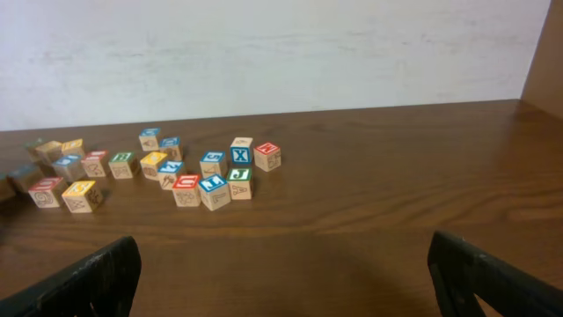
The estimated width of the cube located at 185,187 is 34 mm.
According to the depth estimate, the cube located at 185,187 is 359 mm from the camera.
